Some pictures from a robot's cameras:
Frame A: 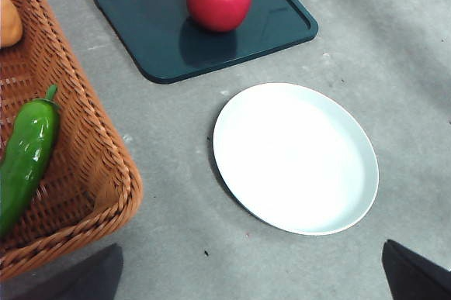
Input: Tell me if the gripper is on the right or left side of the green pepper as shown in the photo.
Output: right
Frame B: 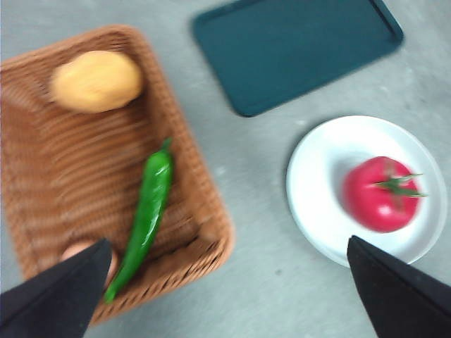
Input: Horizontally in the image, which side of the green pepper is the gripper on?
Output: right
